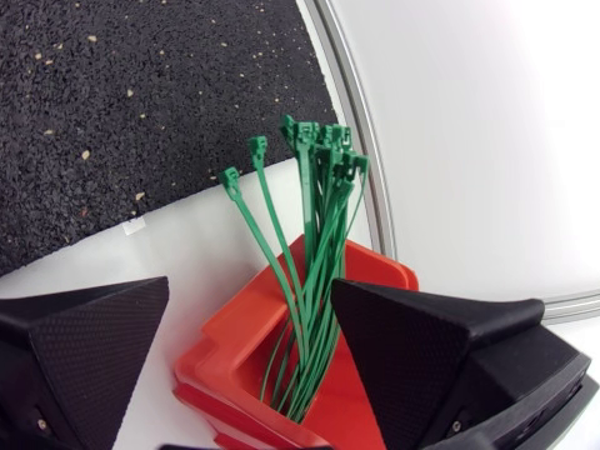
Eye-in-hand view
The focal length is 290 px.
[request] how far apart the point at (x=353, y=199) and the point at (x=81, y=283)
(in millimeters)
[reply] Estimated: 387 mm.
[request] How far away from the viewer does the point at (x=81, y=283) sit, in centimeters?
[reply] Around 11.0 cm.
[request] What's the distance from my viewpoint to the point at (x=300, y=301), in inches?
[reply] Its depth is about 6.2 in.
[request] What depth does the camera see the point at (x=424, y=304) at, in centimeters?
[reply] 6.9 cm or so.
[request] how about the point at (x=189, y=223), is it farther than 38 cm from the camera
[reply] no
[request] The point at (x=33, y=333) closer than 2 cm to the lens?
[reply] no
